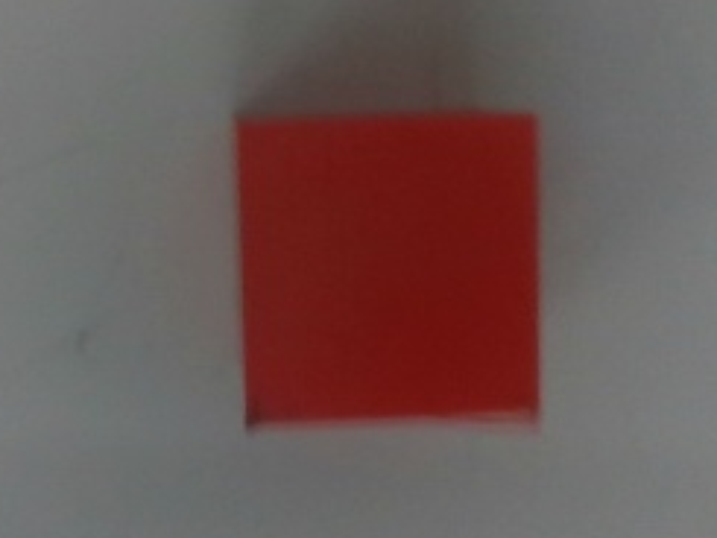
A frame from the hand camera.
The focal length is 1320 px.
1. 0.08 m of clearance, enough for the red cube located at (387, 270)?
Yes
2. Compute the depth of the red cube located at (387, 270) in camera coordinates.
Around 0.202 m
